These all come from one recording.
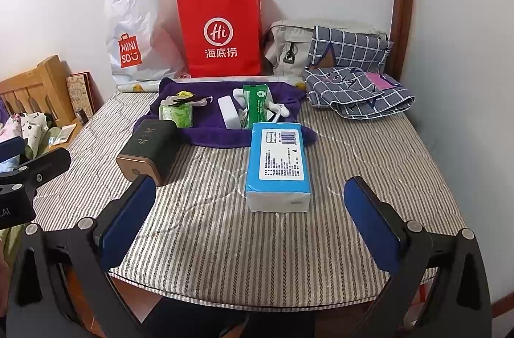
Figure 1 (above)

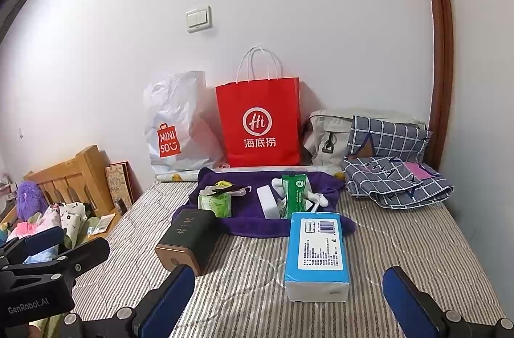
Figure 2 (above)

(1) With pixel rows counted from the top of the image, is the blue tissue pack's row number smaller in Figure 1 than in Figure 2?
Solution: Yes.
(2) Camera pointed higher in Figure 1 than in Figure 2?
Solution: No.
